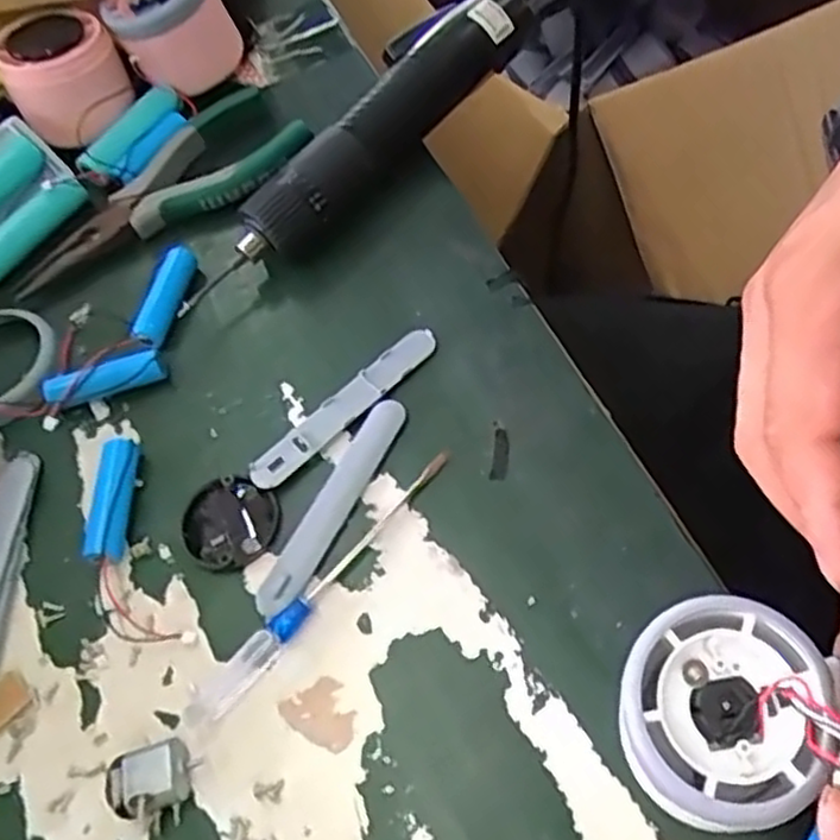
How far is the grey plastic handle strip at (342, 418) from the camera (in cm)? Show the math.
Edge pixels: (253, 484), (432, 332)
Physical size: about 9.9 cm
Size in the image = sqrt((432 - 253)^2 + (484 - 332)^2) = 235 px
Focal length: about 810 px
Depth = focal length * physical size / size in the image = 810 * 9.9 / 235 = 34.1 cm
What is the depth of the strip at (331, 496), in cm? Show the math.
Edge pixels: (396, 400), (264, 618)
Physical size: about 10.0 cm
Size in the image = sqrt((396 - 264)^2 + (618 - 400)^2) = 255 px
Depth = focal length * physical size / size in the image = 810 * 10.0 / 255 = 31.8 cm
